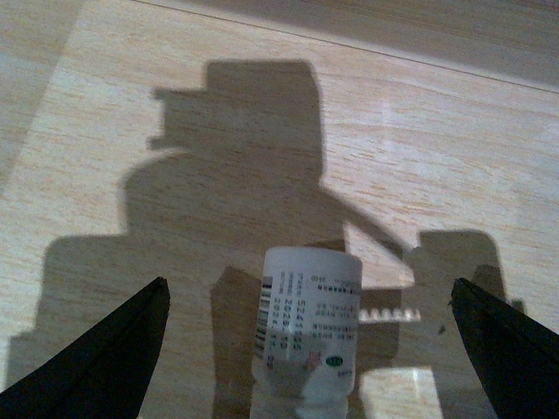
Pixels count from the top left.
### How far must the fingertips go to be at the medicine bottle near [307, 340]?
0.6 inches.

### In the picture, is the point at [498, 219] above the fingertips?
Yes.

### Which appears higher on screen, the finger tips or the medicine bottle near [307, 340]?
The finger tips.

